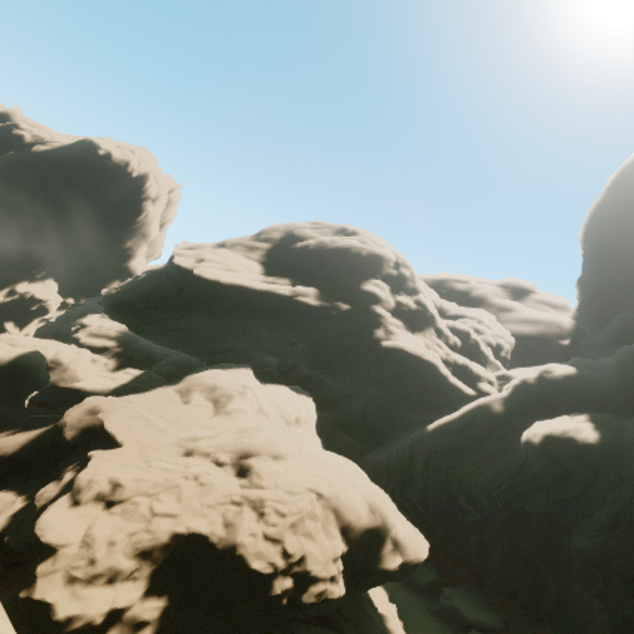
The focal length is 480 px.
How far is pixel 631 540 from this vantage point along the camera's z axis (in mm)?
22775

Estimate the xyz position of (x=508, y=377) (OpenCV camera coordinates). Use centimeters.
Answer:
(2090, 646, 5066)

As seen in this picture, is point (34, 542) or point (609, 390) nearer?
point (34, 542)

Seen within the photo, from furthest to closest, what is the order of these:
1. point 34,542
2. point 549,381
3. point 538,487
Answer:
point 549,381
point 538,487
point 34,542

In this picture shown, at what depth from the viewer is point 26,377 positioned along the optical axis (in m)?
38.2

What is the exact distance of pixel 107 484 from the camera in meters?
18.9

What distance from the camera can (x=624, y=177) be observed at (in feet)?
201

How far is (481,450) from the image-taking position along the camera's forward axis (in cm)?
3615

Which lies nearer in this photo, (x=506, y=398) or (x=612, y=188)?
(x=506, y=398)

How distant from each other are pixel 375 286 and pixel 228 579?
30.6m

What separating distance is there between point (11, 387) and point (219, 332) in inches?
585

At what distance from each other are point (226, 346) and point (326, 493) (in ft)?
77.0

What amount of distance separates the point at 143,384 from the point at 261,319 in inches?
816

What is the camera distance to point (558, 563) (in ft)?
89.0

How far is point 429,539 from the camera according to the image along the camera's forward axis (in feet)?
126

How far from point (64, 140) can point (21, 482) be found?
5920cm

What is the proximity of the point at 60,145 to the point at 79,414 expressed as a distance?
2089 inches

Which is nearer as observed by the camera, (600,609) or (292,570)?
(292,570)

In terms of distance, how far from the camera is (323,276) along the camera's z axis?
4270cm

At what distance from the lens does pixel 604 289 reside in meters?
62.1

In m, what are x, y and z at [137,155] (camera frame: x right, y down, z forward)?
(-24.76, -22.75, 67.51)

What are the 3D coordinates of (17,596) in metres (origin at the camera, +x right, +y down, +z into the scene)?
(-8.64, 8.06, 15.50)

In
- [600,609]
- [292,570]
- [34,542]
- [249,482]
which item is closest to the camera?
[34,542]
